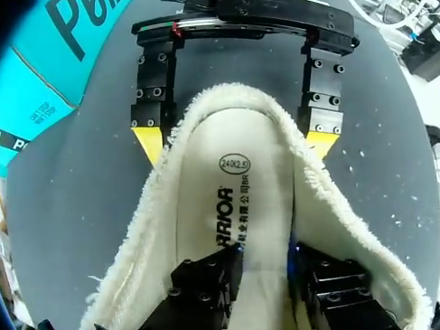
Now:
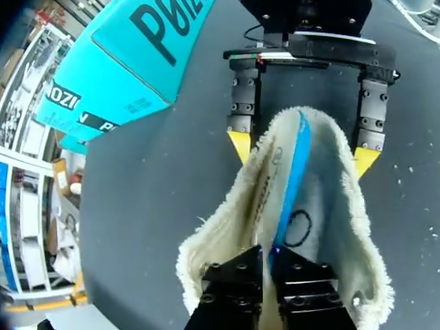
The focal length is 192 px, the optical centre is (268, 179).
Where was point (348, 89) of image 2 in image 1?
[284, 67]
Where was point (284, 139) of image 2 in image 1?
[203, 131]
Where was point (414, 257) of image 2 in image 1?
hidden
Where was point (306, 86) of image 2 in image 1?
[230, 67]
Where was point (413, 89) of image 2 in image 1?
[354, 68]
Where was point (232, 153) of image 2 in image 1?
[142, 159]
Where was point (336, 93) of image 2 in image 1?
[267, 73]
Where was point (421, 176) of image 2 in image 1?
[374, 161]
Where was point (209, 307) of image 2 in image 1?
on the gripper
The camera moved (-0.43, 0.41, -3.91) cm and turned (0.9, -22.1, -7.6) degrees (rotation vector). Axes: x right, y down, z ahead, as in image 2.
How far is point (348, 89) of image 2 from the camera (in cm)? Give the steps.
In image 1: (284, 67)
Lens distortion: too large to triangulate
Depth by eye ≈ 17.6 cm
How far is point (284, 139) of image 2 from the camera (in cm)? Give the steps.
In image 1: (203, 131)
Lens distortion: small
Without the rotation = (203, 131) rotated by (-0.9, 22.1, 7.6) degrees = (286, 133)
Shift in y = 133 - 139 = -6 px, too small to triangulate
Depth by eye ≈ 13.6 cm
